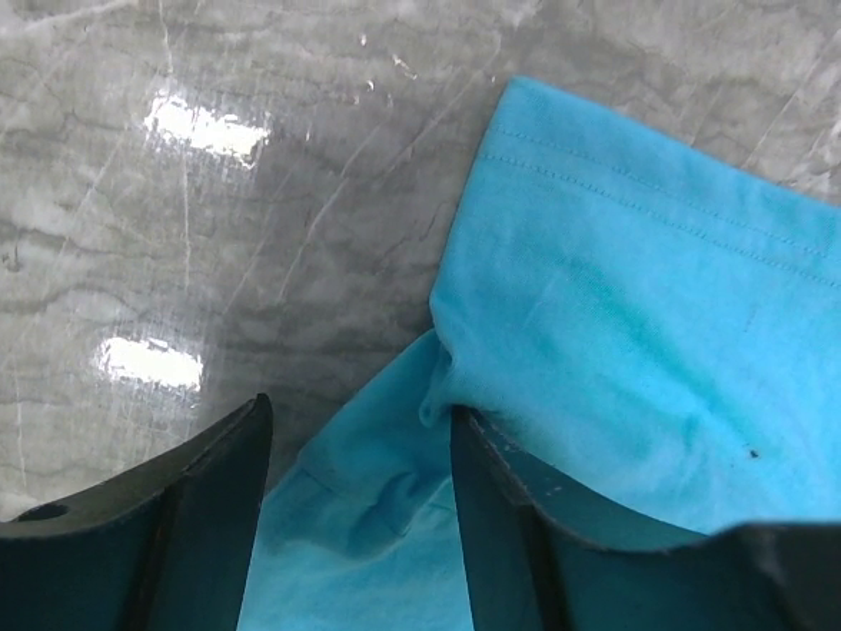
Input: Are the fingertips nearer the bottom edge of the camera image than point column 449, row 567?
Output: No
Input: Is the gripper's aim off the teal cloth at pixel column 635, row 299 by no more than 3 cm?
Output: No
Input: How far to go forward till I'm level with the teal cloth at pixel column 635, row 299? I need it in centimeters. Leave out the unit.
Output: 2.5
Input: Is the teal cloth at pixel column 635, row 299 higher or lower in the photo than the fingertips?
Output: Higher
